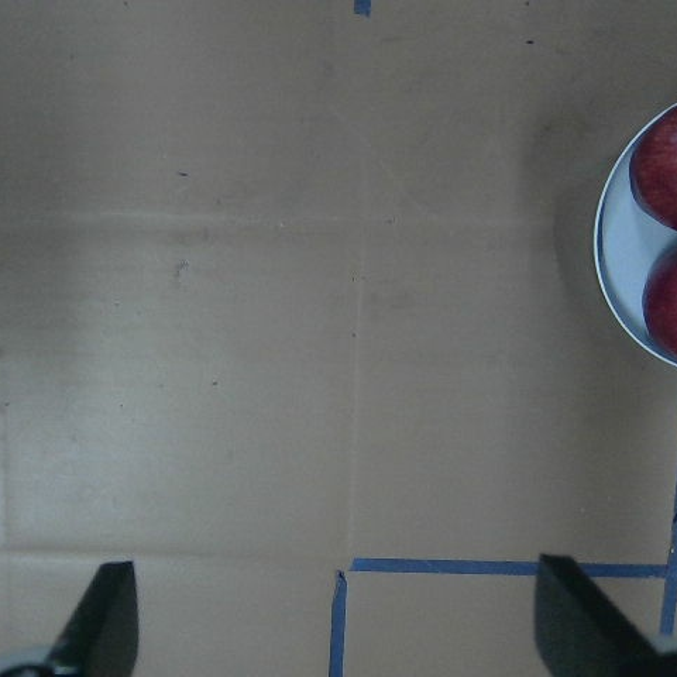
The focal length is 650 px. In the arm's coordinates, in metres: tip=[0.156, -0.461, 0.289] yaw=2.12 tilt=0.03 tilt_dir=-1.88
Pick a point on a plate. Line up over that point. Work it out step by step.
Plate: at (629, 239)
Spot straight below the gripper: (312, 394)
Error right in the picture ≈ 0.210 m
Error up in the picture ≈ 0.101 m
Picture right, in the arm's axes = (cos(yaw), sin(yaw)) = (cos(2.12), sin(2.12)) = (-0.522, 0.853)
Picture up, in the arm's axes = (-sin(yaw), cos(yaw)) = (-0.853, -0.522)
Move = error right * picture right + error up * picture up = 0.210 * (-0.522, 0.853) + 0.101 * (-0.853, -0.522) = (-0.196, 0.126) m
New position = tip + move = (0.156, -0.461) + (-0.196, 0.126) = (-0.040, -0.335) m
Length of the move = sqrt((-0.196)^2 + 0.126^2) = 0.233 m
Lined up before moving (within 0.02 m)? 0.233 >= 0.02, so no
